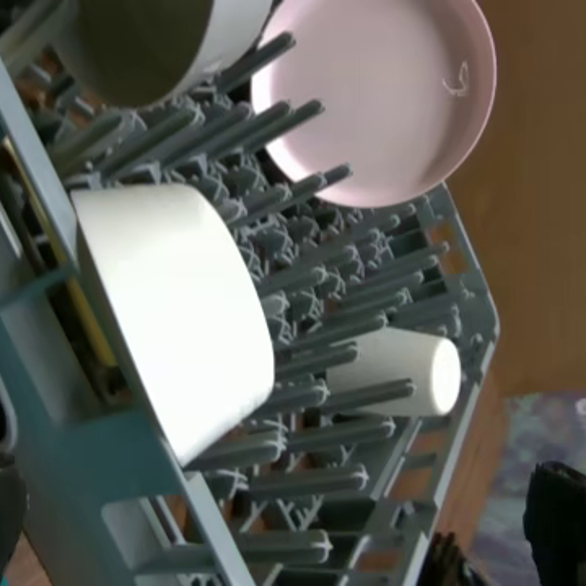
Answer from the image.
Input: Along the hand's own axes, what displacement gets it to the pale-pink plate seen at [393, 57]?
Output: Right by 0.091 m; up by 0.057 m; forward by 0.384 m.
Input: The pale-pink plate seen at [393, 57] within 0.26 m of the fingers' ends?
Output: Nope.
